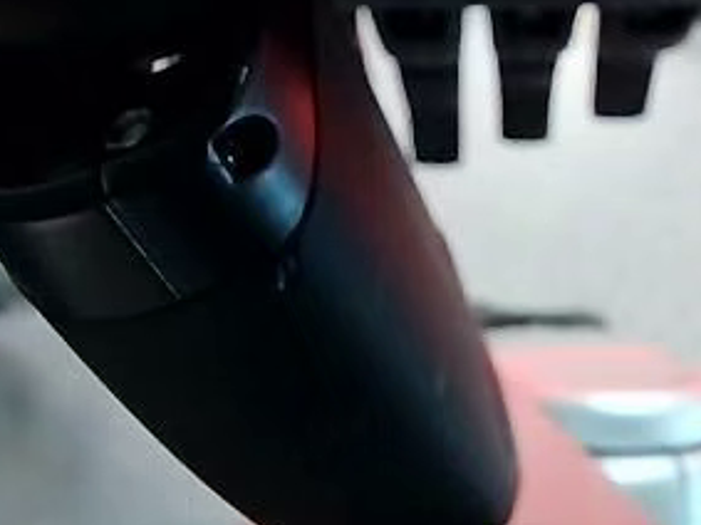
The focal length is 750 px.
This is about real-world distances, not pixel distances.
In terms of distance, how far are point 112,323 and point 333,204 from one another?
20 mm

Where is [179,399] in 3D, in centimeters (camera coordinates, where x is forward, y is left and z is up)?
(7.0, 1.5, -1.2)

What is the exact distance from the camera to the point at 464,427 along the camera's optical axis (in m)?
0.08

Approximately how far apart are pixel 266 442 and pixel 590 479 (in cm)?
6.8

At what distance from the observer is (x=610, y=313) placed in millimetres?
619

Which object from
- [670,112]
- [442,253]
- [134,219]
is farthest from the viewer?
[670,112]

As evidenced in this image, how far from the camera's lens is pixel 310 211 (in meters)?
0.06

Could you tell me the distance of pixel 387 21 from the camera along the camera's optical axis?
108 millimetres

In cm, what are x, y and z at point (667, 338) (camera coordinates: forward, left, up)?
(61.8, -27.3, -6.5)

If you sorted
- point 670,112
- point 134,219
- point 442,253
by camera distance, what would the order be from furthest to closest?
1. point 670,112
2. point 442,253
3. point 134,219

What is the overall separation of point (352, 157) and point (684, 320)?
2.055 feet

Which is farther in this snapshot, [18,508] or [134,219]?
[18,508]

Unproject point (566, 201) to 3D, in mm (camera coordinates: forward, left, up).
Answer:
(631, -187, 54)

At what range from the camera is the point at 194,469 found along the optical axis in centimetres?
8.0

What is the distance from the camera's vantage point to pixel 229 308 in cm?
6.3

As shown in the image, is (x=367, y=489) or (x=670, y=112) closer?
(x=367, y=489)

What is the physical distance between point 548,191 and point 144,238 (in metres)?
0.61

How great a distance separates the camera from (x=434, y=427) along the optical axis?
80 millimetres

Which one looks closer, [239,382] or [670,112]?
[239,382]

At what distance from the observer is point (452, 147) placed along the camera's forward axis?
149 mm

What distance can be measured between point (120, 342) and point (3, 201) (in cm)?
1.5

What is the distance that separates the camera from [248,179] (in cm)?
5.8
